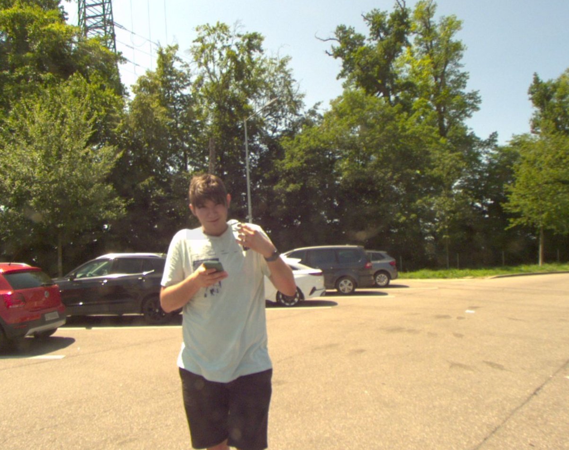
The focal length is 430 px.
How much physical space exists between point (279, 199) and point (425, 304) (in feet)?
49.6

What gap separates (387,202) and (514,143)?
21.1 m

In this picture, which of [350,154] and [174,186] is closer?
[174,186]

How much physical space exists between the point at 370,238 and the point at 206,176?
11934 millimetres

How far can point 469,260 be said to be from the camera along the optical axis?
34892 mm

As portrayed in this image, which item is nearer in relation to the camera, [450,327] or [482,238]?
[450,327]

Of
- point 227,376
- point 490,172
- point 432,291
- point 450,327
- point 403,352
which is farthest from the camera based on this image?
point 490,172

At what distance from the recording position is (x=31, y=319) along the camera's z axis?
6.76 meters

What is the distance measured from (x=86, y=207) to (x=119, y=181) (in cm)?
727

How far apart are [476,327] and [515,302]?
474cm

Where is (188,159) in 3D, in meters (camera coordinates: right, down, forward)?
(-7.01, -4.69, 31.27)

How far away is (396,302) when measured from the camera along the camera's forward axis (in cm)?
1353

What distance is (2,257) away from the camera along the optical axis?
64.6 ft

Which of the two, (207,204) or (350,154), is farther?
(350,154)

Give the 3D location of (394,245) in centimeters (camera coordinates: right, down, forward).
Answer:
(752, 151, 3068)

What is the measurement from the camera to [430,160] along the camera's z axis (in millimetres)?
29695

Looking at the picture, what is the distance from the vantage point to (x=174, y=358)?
1931mm

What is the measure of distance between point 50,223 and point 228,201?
13786 mm

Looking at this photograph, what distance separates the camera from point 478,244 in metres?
36.1

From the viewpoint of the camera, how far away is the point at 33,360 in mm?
6650

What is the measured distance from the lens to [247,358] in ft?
6.59

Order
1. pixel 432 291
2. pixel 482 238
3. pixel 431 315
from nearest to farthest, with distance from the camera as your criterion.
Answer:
1. pixel 431 315
2. pixel 432 291
3. pixel 482 238

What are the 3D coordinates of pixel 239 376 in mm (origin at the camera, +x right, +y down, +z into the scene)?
(-214, 702, 1944)
